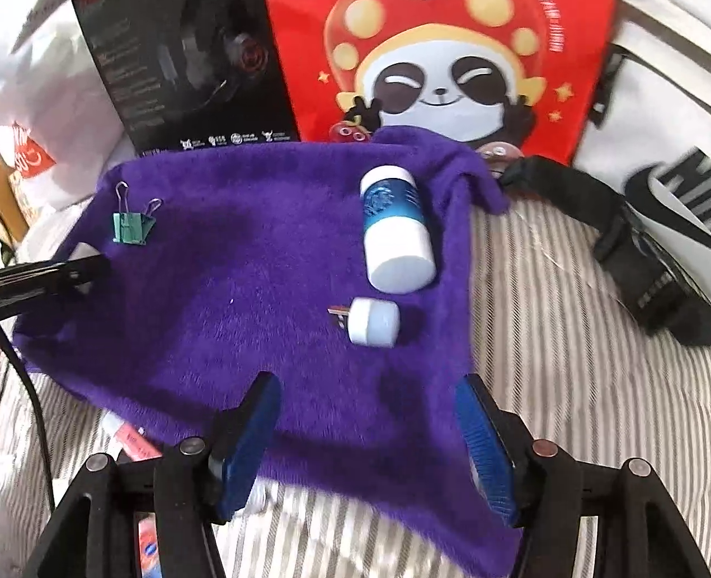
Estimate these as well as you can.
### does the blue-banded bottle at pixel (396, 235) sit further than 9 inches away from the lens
Nope.

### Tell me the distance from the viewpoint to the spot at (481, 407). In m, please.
0.090 meters.

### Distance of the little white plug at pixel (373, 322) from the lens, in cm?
16.5 centimeters.

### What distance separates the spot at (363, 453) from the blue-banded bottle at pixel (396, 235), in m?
0.110 meters.

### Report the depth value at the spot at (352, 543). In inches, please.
5.1 inches.

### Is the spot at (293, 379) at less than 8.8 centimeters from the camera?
Nope.

